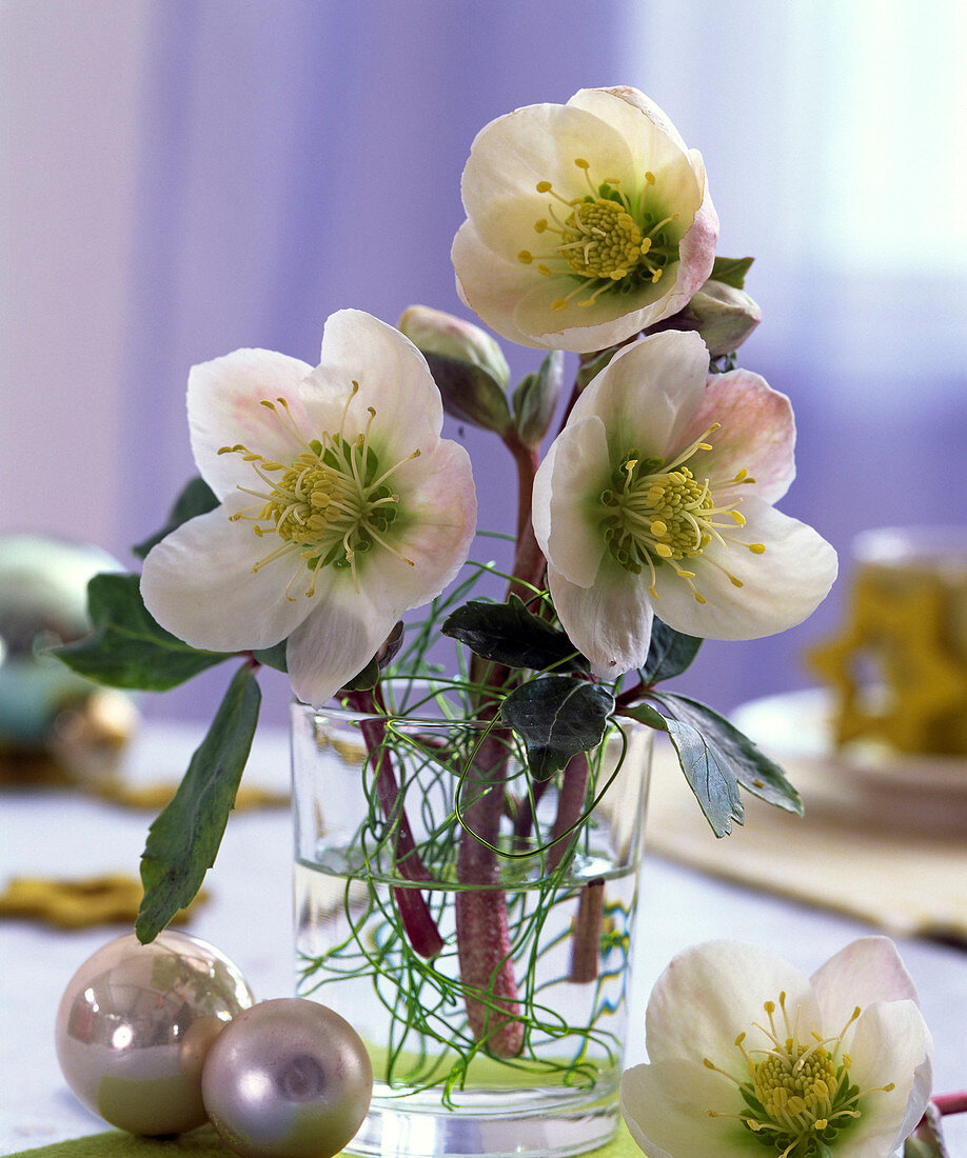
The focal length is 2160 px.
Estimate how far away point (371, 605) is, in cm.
42.1
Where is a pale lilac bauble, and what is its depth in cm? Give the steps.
Position in the image: (146, 1030)
Edges: (106, 1120), (188, 935)
Size in pixels = sqrt((188 - 106)**2 + (1120 - 935)**2) = 202 px
Physical size ~ 4.4 cm
Distance from the camera = focal length * physical size / size in pixels = 2160 * 4.4 / 202 = 47.0 cm
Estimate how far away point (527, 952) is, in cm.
45.5
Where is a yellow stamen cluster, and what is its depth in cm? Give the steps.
Position in the image: (321, 498)
Edges: (283, 398), (358, 589)
Size in pixels = sqrt((358 - 283)**2 + (589 - 398)**2) = 205 px
Physical size ~ 4.0 cm
Distance from the camera = focal length * physical size / size in pixels = 2160 * 4.0 / 205 = 42.1 cm
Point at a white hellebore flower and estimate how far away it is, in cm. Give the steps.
Position in the image: (315, 504)
Edges: (256, 646), (388, 326)
Size in pixels = sqrt((388 - 256)**2 + (646 - 326)**2) = 346 px
Physical size ~ 6.9 cm
Distance from the camera = focal length * physical size / size in pixels = 2160 * 6.9 / 346 = 43.1 cm
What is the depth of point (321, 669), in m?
0.424
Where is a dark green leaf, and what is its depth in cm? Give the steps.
Position in the image: (197, 811)
Edges: (141, 942), (253, 672)
Size in pixels = sqrt((253 - 141)**2 + (942 - 672)**2) = 292 px
Physical size ~ 6.0 cm
Distance from the camera = focal length * physical size / size in pixels = 2160 * 6.0 / 292 = 44.4 cm
